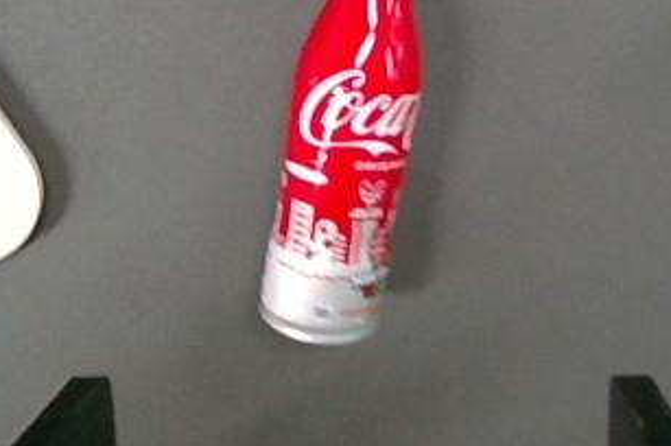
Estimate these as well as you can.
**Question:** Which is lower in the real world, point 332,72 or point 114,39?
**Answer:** Point 114,39 is lower.

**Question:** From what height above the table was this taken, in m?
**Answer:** The camera is at 0.363 metres.

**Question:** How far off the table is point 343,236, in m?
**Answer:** It's 0.046 metres up.

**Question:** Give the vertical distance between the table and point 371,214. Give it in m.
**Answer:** Its height is 0.043 metres.

